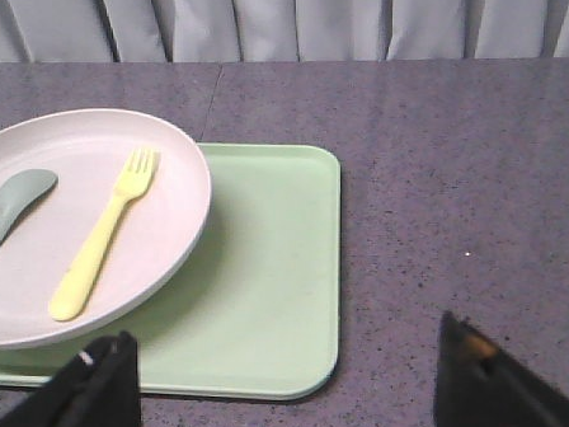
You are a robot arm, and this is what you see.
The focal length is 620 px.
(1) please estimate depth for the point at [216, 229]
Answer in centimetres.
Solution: 49.4 cm
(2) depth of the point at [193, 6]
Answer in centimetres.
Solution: 70.4 cm
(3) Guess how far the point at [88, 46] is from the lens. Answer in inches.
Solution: 29.1 in
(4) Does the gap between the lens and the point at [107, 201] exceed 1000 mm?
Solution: No
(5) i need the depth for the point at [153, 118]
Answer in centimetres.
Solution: 52.2 cm
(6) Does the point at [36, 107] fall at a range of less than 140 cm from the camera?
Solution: Yes
